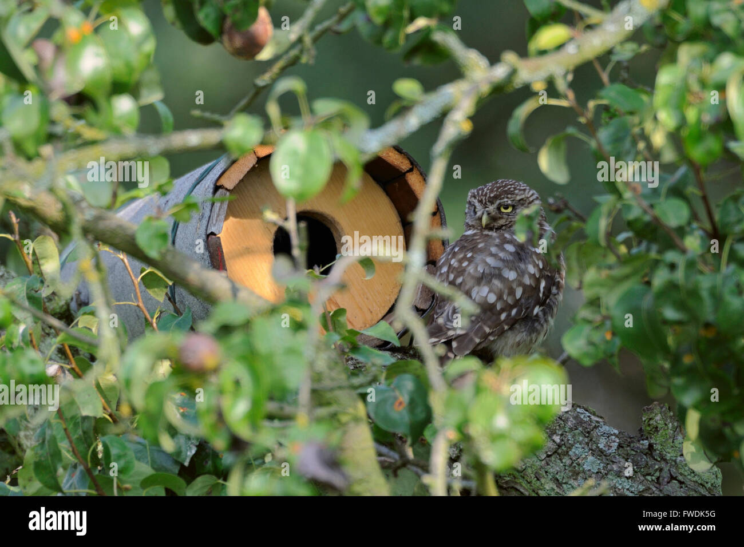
Q1. Depth of the nesting box from the viewer in inches? Roughly is fine.
A1. About 46 inches.

